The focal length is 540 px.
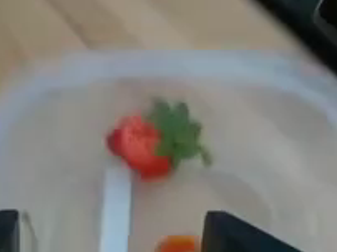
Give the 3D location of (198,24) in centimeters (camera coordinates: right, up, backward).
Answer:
(1.5, 5.6, -30.5)

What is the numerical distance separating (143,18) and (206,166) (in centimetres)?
9.5

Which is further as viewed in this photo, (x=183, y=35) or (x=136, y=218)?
(x=183, y=35)

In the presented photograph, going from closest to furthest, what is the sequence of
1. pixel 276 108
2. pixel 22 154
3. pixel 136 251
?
1. pixel 136 251
2. pixel 22 154
3. pixel 276 108

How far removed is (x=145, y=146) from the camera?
0.24m

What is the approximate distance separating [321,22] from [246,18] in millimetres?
39

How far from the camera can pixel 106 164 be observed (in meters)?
0.26

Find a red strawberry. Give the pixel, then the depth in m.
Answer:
(143, 145), 0.241 m

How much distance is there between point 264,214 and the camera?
0.25 m

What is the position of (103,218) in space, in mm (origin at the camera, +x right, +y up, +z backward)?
(-30, -42, -243)

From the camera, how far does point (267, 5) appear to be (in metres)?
0.32

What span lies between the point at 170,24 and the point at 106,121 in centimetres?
7.2

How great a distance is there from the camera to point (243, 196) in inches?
10.12

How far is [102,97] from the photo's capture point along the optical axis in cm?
27.5

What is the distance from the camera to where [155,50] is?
0.29 metres

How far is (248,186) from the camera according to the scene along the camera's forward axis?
0.26 metres

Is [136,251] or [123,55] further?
[123,55]

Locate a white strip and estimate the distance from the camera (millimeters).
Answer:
(110,251), 235 millimeters

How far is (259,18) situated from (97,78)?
0.10 meters
